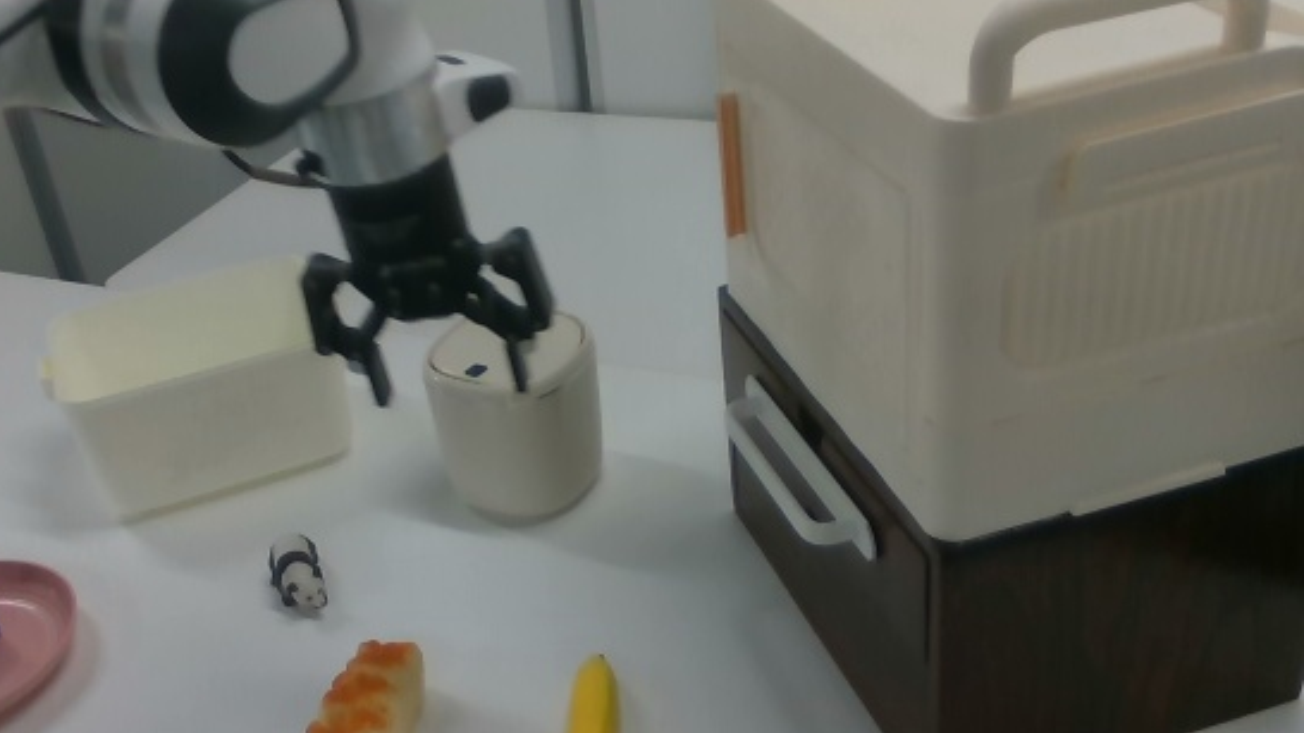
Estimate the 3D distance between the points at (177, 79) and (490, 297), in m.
0.259
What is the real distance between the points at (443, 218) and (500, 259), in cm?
4.9
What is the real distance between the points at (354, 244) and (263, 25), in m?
0.174
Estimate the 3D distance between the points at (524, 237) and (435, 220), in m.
0.061
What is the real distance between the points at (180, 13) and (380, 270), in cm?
22.9
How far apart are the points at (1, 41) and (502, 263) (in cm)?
29.6
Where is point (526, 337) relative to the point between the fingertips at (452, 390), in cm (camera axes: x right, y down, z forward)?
4.7, -3.1, -3.9
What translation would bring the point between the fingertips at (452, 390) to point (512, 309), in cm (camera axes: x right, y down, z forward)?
3.9, -4.9, -3.3
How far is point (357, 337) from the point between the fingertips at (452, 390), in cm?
7.2
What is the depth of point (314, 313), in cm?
88.2
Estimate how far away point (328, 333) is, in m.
0.889
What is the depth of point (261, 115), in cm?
69.4
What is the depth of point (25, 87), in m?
0.735
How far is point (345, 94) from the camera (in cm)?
75.8
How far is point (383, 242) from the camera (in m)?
0.817
